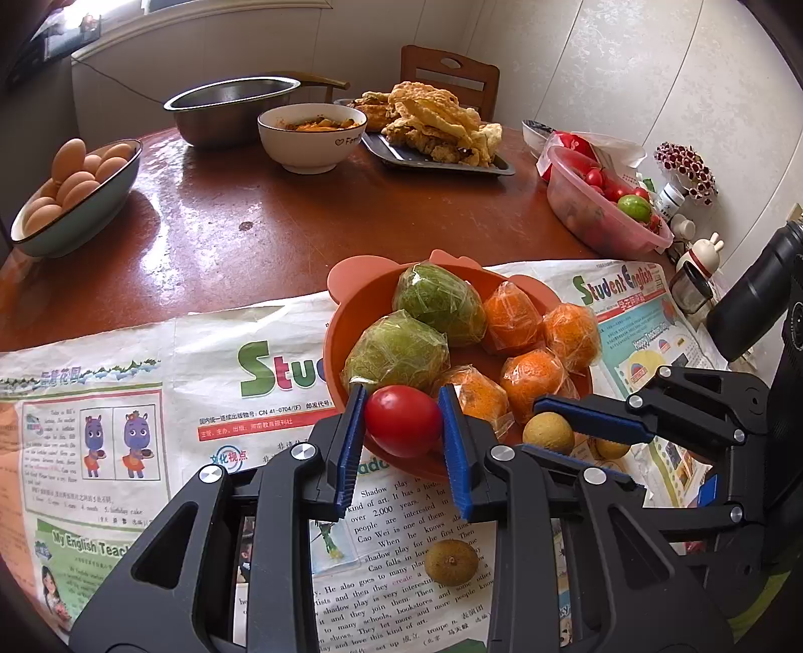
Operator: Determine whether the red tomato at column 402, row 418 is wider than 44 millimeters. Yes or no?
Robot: No
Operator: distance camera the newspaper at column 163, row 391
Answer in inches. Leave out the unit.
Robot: 5.0
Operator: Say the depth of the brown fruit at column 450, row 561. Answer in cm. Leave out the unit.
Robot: 9.9
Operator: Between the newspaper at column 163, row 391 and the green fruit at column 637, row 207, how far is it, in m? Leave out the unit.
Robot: 0.472
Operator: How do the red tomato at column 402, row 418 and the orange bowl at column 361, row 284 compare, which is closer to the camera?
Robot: red tomato
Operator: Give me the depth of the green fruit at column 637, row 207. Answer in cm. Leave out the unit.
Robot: 27.4
